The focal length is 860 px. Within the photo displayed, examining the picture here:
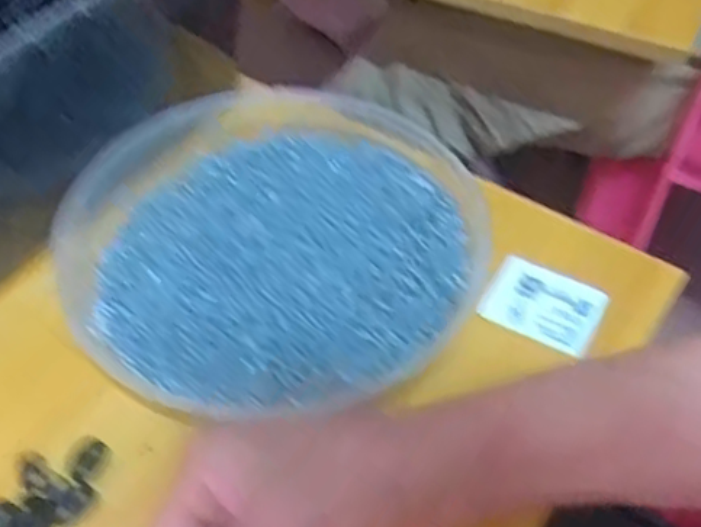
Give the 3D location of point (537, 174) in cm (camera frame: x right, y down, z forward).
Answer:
(21.2, -10.0, 96.7)

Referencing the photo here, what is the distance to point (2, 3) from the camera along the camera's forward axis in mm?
454

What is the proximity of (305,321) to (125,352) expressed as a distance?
0.093m

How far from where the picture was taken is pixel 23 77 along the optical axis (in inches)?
16.84

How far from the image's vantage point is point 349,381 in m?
0.429

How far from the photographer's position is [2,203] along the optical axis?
0.449m

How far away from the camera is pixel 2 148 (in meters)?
0.432

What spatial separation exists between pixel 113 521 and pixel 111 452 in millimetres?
35

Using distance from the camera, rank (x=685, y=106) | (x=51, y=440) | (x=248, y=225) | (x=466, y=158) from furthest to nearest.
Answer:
(x=466, y=158)
(x=685, y=106)
(x=248, y=225)
(x=51, y=440)

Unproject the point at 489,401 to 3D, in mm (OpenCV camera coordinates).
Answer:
(57, 56, 346)

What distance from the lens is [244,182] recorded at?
1.654 feet

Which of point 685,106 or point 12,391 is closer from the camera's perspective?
point 12,391

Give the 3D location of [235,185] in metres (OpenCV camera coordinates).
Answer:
(-0.067, -0.046, 0.505)

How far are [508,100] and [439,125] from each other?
0.101 m

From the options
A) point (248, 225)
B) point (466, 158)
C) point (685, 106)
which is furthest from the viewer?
point (466, 158)

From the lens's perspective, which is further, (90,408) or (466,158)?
(466,158)

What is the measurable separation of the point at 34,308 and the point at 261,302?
0.125 metres

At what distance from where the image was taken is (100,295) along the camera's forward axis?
0.466 m

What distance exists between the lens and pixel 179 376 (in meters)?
0.429

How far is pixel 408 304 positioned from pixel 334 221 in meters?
0.065

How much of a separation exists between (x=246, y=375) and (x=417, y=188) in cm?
15.1

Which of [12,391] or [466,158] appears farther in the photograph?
[466,158]

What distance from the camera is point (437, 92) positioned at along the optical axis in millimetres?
845
